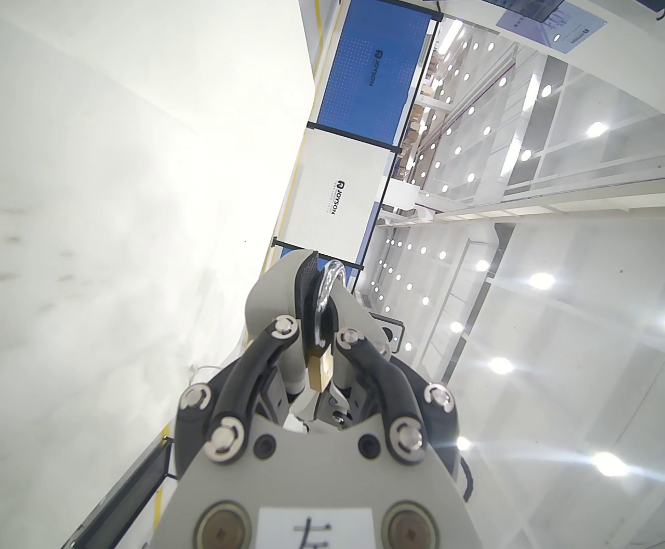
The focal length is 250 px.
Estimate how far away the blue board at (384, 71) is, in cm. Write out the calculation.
Physical span ~ 87.3 cm
Edge pixels: (334, 58), (412, 79)
Span in pixels = sqrt((412 - 334)**2 + (79 - 58)**2) = 81 px
Depth = focal length * physical span / span in pixels = 250 * 87.3 / 81 = 269.4 cm
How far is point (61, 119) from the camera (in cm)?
10.3
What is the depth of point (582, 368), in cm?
581.6
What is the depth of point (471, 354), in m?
9.220
